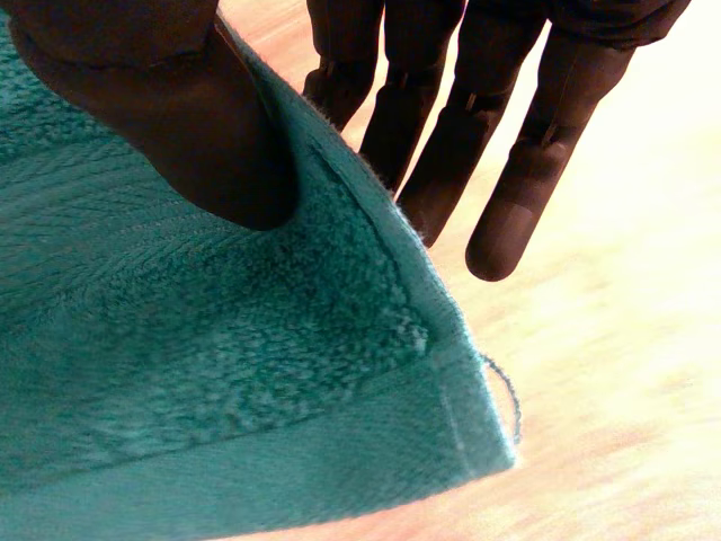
From the lens, the surface at (x=448, y=237) is about 57.6 centimetres away.
The distance between the lens and the surface at (x=679, y=58) is 58.7 centimetres.
The estimated depth of the surface at (x=690, y=142) from the camera is 59.1 centimetres.
The camera is separated from the surface at (x=572, y=167) by 58.5 centimetres.
The picture puts the surface at (x=584, y=397) at a depth of 59.0 centimetres.
From the viewpoint of this photo, the surface at (x=541, y=371) is 58.6 centimetres away.
Looking through the camera, the surface at (x=495, y=165) is about 57.7 centimetres away.
